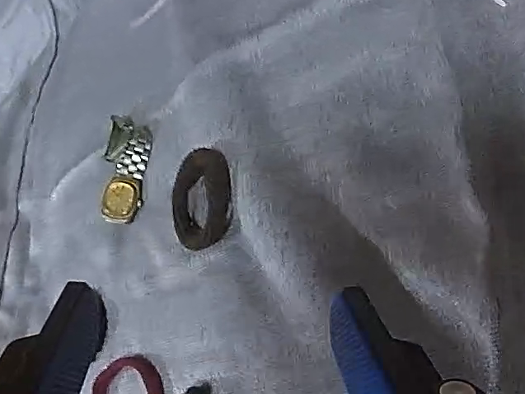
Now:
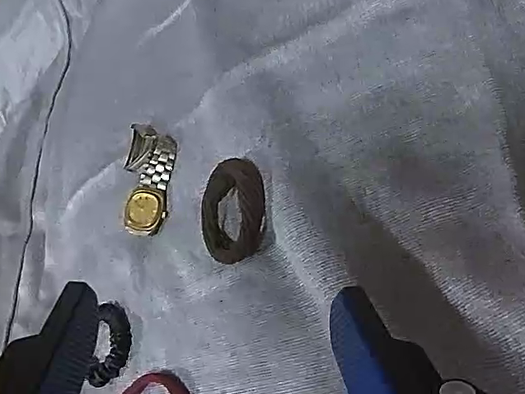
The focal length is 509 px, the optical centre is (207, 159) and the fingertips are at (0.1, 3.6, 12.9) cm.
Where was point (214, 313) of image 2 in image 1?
[185, 299]
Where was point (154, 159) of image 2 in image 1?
[131, 149]
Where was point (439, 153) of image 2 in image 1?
[399, 141]
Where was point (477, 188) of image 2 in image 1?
[433, 175]
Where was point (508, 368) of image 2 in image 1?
[461, 356]
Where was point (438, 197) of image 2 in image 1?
[395, 184]
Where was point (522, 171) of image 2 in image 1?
[478, 158]
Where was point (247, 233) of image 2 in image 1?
[214, 220]
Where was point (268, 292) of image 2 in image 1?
[234, 278]
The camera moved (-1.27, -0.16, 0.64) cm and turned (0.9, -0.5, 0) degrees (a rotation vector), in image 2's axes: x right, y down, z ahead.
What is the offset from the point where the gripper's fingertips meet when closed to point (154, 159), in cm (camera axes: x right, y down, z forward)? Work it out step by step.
Match in image 1: (131, 149)
Lens distortion: too large to triangulate
Depth by eye ≈ 32.3 cm
Right of the camera = (x - centre x) · depth / focal length = (154 - 207) · 32.3 / 509 = -3.4 cm
Down from the camera = (y - centre y) · depth / focal length = (159 - 159) · 32.3 / 509 = 0.0 cm
From the fingertips = (right, down, depth) - fingertips = (-3.4, 0.0, 32.3) - (0.1, 3.6, 12.9) = (-3.5, -3.6, 19.4) cm
Between the fingers? no
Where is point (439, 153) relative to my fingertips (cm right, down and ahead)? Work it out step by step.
Match in image 1: (399, 141)
Lens distortion: too large to triangulate
Depth by eye ≈ 18.1 cm
Right of the camera ≈ 8.9 cm
Down from the camera ≈ -0.2 cm
From the fingertips = (right, down, depth) - fingertips = (8.9, -0.2, 18.1) - (0.1, 3.6, 12.9) = (8.8, -3.8, 5.2) cm
Between the fingers? no
